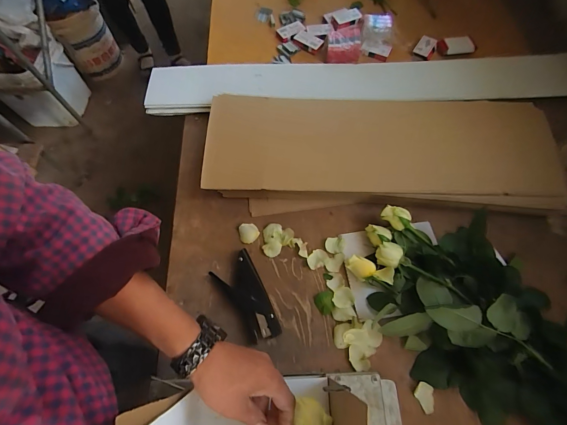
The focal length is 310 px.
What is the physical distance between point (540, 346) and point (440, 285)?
152 millimetres

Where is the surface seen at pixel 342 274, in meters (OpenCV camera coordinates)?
(0.102, 0.108, 0.540)

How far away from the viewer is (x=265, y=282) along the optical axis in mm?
543

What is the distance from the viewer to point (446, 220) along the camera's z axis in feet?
1.927

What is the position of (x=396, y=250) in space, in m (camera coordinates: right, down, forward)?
(0.187, 0.063, 0.510)

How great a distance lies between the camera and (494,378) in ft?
1.505

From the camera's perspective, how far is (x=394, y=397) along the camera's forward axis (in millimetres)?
453

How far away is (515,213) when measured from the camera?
0.567 meters

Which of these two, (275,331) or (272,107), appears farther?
(272,107)

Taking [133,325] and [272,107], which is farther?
[272,107]

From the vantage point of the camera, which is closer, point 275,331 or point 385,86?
point 275,331

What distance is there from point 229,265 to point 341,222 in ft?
0.726

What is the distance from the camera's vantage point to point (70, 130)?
1.473 metres

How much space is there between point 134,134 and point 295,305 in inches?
54.39

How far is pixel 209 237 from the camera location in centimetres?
57.3

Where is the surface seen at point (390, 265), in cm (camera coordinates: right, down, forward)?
(17.6, 8.7, 50.6)

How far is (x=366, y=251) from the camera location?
0.547 metres

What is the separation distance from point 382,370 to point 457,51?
74.5 cm

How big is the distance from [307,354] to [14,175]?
16.88 inches

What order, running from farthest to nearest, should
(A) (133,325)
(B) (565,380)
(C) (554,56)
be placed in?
(C) (554,56), (B) (565,380), (A) (133,325)

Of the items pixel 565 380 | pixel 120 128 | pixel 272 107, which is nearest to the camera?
pixel 565 380

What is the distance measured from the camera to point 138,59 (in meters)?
1.651

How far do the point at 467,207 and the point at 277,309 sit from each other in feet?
1.264
